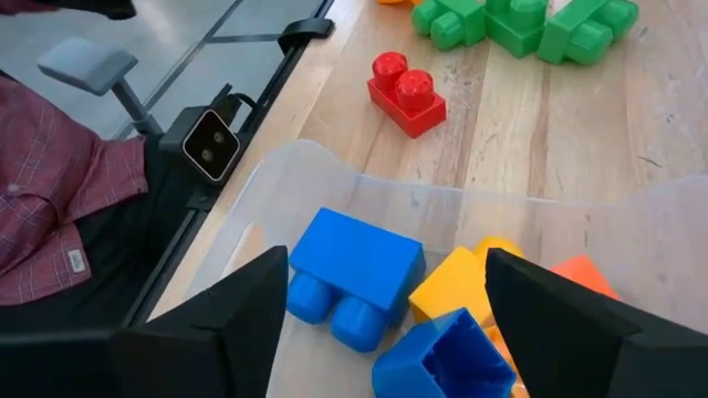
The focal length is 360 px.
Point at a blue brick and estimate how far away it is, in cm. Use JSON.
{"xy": [356, 269], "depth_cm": 17.9}
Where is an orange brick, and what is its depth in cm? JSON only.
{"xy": [459, 290], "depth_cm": 16.2}
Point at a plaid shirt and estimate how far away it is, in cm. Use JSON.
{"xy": [55, 188], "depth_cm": 51.6}
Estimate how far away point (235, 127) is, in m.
0.31
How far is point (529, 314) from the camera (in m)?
0.08
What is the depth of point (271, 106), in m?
0.33
